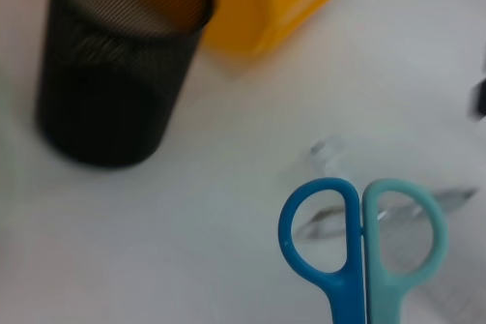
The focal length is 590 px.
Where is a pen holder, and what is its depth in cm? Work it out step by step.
Pixel: (122, 53)
Endpoints: (45, 41), (193, 54)
Span in the image = sqrt((193 - 45)^2 + (54 - 41)^2) = 149 px
True span: about 7.5 cm
Distance from the camera = focal length * true span / span in the image = 590 * 7.5 / 149 = 29.7 cm
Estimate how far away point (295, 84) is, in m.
0.449
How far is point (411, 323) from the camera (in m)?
0.348
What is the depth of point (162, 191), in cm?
34.9
